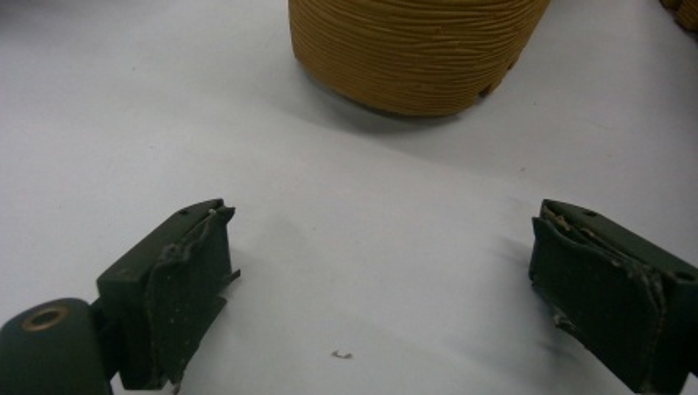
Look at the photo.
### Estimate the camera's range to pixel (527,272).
0.101 meters.

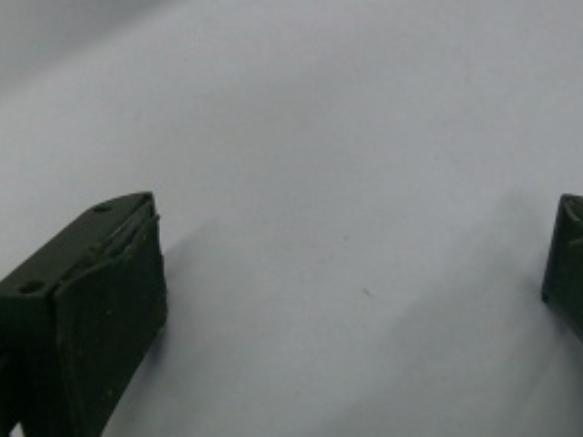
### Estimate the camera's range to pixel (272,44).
0.137 meters.

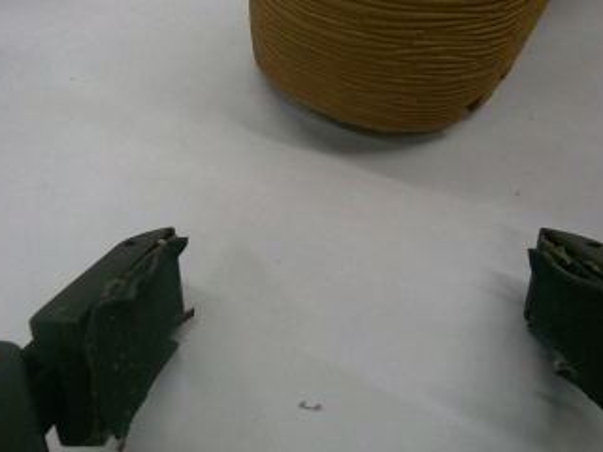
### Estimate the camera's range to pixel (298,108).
0.138 meters.

